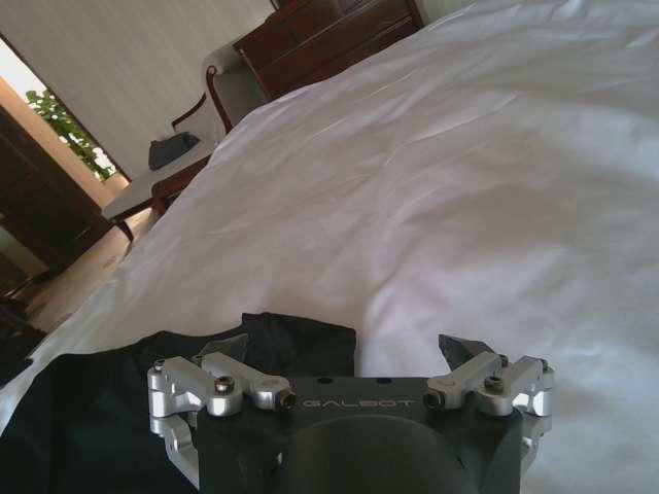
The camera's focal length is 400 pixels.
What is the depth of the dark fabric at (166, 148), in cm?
365.0
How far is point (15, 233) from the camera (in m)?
4.067
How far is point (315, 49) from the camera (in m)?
2.608
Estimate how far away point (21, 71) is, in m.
3.918
